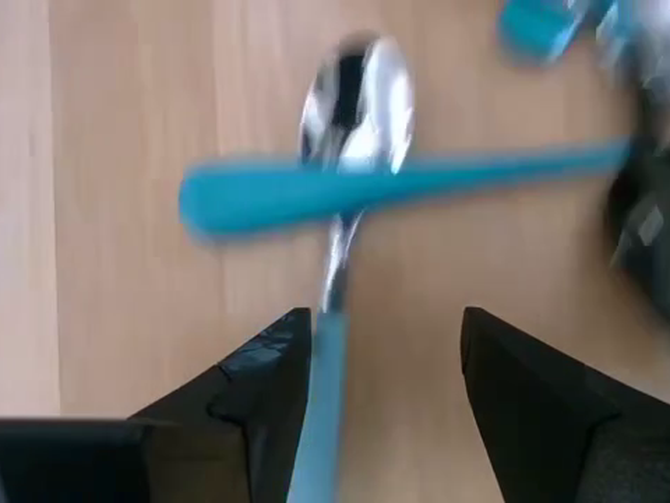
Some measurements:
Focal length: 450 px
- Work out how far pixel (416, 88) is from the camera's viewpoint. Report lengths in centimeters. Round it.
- 12 cm
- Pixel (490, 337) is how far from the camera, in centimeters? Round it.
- 9 cm
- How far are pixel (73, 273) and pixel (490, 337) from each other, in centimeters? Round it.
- 11 cm
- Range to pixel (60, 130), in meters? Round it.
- 0.13 m
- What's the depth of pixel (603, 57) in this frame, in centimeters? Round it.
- 12 cm
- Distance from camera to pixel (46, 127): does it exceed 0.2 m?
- Nope
